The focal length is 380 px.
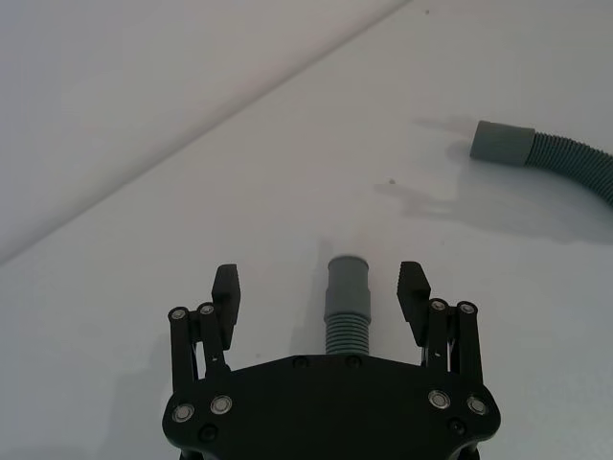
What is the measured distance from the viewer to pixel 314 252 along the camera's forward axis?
0.762 ft

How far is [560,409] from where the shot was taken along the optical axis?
0.599ft

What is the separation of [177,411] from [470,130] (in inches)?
11.93

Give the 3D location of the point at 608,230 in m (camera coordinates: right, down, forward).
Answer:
(0.202, -0.001, 0.249)

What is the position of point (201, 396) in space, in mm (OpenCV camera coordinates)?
(-27, 42, 96)

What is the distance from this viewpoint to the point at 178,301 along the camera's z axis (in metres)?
0.220

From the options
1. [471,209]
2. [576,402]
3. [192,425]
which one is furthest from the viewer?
[471,209]

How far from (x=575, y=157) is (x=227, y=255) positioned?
247 mm

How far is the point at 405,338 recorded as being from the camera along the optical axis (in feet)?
0.653

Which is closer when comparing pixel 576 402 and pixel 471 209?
pixel 576 402

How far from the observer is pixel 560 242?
0.789 ft

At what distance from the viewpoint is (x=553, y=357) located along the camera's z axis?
195 mm

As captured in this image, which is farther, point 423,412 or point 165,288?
point 165,288

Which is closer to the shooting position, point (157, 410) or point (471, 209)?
point (157, 410)

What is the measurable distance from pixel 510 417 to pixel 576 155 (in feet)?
0.614

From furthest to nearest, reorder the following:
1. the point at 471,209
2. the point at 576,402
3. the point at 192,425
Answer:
1. the point at 471,209
2. the point at 576,402
3. the point at 192,425

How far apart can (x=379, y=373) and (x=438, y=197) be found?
18.6 centimetres

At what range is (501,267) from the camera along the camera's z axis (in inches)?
8.94

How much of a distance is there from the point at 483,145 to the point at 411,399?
9.39 inches

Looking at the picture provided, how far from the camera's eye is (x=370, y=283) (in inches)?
8.61

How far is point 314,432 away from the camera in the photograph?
87mm

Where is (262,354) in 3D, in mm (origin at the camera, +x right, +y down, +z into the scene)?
(-22, 64, 197)
